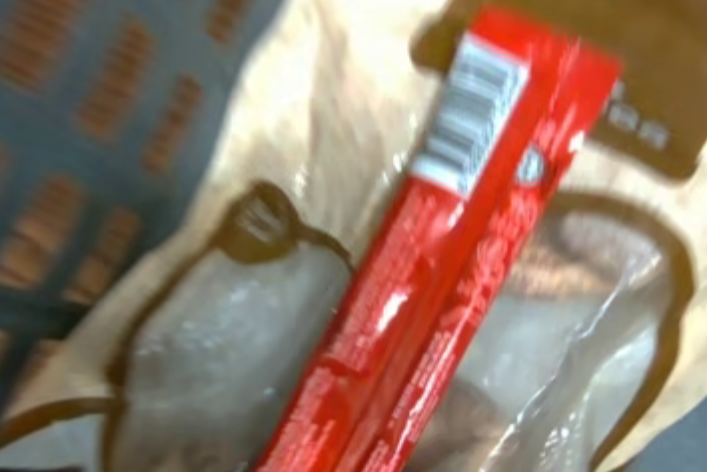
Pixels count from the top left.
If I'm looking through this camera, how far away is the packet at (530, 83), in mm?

about 137 mm

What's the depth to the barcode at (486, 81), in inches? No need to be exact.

about 5 in

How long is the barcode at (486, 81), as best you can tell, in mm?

about 32 mm

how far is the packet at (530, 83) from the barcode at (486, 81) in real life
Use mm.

about 9 mm

